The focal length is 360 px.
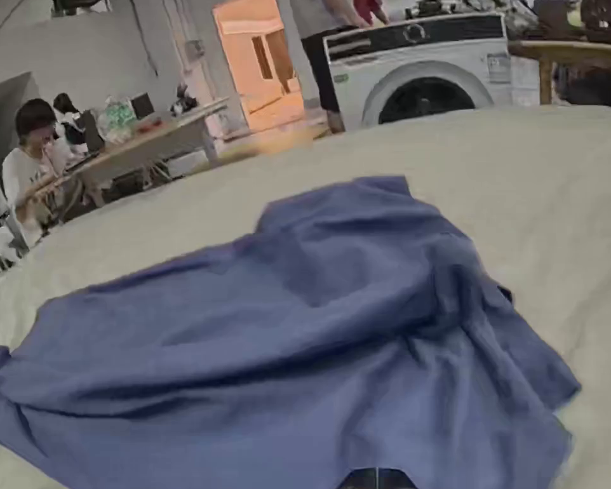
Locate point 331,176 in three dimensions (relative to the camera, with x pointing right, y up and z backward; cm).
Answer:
(4.1, 11.7, -61.3)

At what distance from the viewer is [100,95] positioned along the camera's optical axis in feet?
15.41

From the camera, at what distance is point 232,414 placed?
210 mm

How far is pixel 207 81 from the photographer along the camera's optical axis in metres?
5.84

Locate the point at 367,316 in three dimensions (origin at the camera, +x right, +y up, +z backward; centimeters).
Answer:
(3.9, -4.5, -22.0)

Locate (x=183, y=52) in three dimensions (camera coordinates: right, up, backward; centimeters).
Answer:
(-209.3, 319.7, -537.1)

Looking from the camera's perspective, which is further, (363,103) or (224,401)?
(363,103)

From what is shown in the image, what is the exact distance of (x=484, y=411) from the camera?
0.16m

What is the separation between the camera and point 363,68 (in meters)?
1.12

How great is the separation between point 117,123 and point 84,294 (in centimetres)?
97.3

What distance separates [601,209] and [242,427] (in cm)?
39.5

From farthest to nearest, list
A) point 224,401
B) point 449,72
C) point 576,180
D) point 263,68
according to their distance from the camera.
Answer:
point 263,68 → point 449,72 → point 576,180 → point 224,401

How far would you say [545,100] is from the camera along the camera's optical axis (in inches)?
39.60

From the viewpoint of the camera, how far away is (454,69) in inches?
40.79

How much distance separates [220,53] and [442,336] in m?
6.64

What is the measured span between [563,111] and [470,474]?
91.9cm

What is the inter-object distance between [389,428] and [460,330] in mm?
81

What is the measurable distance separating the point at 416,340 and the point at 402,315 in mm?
18

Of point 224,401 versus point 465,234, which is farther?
point 465,234

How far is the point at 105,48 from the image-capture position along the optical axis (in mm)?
4719

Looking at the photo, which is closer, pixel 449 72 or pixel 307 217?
pixel 307 217

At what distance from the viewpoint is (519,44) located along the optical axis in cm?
92.4

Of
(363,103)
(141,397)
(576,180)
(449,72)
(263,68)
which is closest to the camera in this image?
(141,397)
